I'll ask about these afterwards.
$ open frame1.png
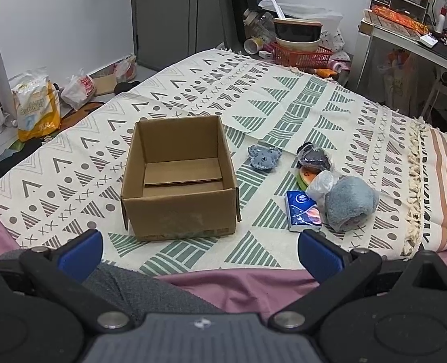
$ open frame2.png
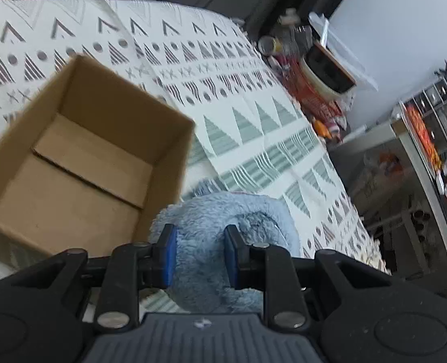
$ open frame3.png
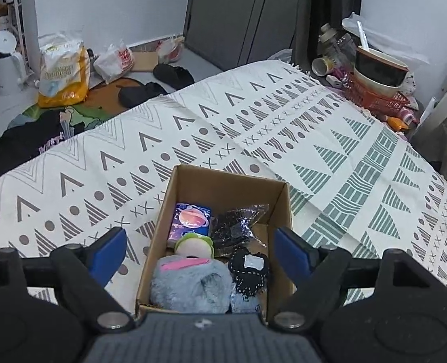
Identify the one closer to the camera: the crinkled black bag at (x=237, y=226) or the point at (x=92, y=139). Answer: crinkled black bag at (x=237, y=226)
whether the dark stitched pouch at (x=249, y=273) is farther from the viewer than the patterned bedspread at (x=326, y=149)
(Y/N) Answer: N
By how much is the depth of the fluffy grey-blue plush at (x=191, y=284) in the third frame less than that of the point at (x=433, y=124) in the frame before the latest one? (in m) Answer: 0.503
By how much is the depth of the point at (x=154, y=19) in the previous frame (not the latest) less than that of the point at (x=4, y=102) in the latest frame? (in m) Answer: 0.551
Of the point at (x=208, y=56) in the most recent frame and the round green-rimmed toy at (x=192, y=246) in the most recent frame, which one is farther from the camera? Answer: point at (x=208, y=56) in the most recent frame
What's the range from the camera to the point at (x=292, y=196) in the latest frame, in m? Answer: 0.477
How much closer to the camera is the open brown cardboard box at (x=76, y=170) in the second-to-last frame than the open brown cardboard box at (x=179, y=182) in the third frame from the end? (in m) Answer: 0.222
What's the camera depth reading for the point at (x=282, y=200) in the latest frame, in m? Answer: 0.387
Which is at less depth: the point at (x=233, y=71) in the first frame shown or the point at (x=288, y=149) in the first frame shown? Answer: point at (x=288, y=149) in the first frame shown
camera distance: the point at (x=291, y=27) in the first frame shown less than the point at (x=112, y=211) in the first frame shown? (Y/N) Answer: N
